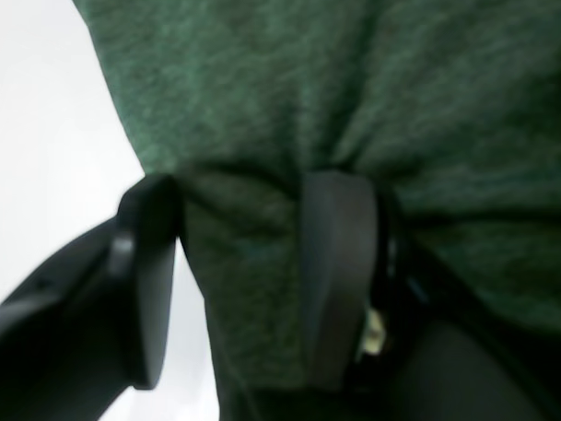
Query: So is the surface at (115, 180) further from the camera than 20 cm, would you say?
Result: nope
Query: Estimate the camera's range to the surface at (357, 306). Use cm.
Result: Depth: 8.3 cm.
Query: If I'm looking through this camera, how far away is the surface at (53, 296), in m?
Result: Looks like 0.073 m.
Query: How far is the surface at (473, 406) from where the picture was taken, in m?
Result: Its depth is about 0.068 m.
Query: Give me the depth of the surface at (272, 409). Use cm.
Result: It's about 11.2 cm away.
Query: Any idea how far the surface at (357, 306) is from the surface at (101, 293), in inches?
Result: I get 1.7 in.
